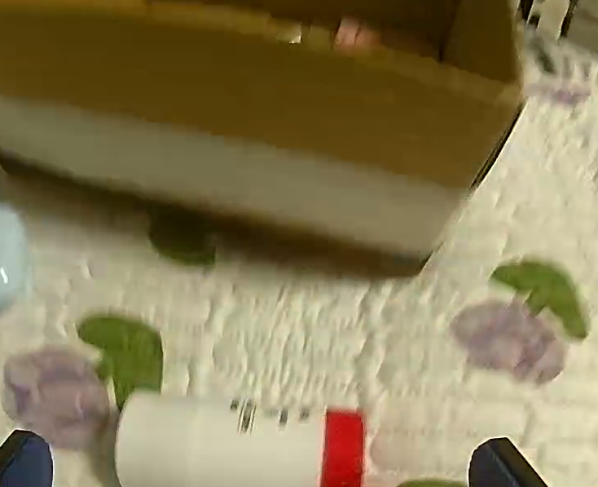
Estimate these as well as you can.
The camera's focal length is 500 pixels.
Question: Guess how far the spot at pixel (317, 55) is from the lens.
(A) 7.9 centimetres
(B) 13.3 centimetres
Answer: B

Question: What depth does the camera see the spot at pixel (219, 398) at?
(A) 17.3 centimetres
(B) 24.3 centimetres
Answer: A

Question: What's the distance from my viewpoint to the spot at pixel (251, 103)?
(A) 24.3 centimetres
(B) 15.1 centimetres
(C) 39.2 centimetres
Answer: B

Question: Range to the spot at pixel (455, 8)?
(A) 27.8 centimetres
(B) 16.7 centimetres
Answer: A

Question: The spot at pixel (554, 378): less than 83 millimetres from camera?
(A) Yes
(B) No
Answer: B

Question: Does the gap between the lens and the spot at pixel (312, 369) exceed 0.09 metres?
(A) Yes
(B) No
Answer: A

